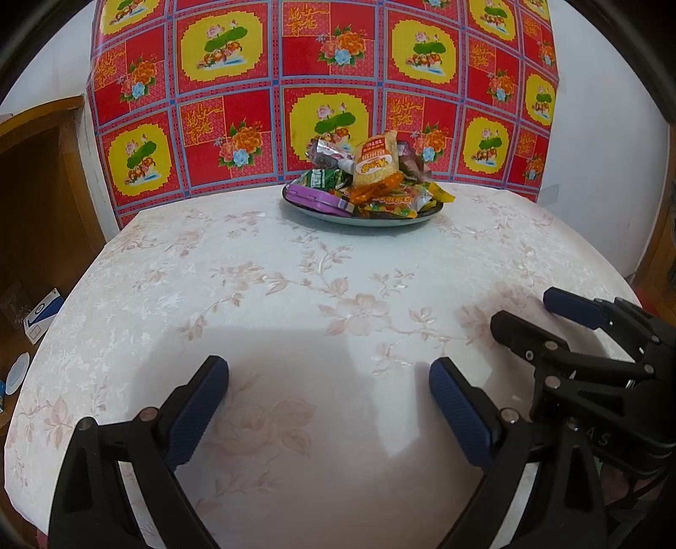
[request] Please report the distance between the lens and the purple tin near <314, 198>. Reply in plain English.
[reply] The camera is 7.9 in from the purple tin near <314, 198>.
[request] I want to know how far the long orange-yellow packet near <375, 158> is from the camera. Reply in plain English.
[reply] 8.2 in or so.
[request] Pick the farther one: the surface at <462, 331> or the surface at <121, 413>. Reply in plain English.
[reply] Probably the surface at <462, 331>.
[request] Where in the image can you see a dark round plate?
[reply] <380, 222>
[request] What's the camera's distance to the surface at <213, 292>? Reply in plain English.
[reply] 6.3 in from the camera.
